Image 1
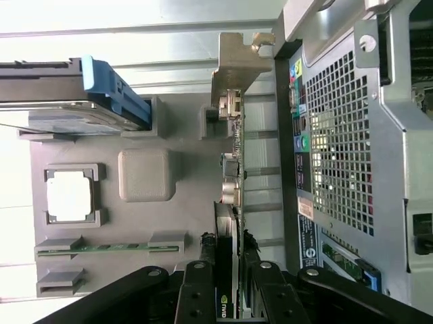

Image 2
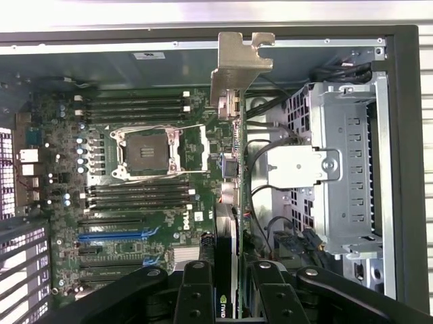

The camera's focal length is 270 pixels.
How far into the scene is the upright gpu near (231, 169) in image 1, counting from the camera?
It's roughly 14.5 centimetres from the lens.
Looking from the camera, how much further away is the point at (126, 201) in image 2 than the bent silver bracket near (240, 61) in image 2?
Depth difference is 25.5 centimetres.
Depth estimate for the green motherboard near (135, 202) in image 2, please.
Roughly 37.6 centimetres from the viewpoint.
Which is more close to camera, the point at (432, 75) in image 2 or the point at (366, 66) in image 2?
The point at (366, 66) in image 2 sits closer.
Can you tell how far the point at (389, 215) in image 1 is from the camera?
13.6 centimetres or so.
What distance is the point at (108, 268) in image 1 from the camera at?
Maybe 28.3 centimetres.
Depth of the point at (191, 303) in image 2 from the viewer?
7.8 centimetres from the camera.
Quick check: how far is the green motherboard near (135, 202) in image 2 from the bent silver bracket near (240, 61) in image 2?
Around 30.1 centimetres.
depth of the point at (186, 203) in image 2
It's 37.7 centimetres away.
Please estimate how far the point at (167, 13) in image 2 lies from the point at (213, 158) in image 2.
The distance is about 22.9 centimetres.
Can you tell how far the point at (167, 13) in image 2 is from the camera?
Maybe 39.7 centimetres.
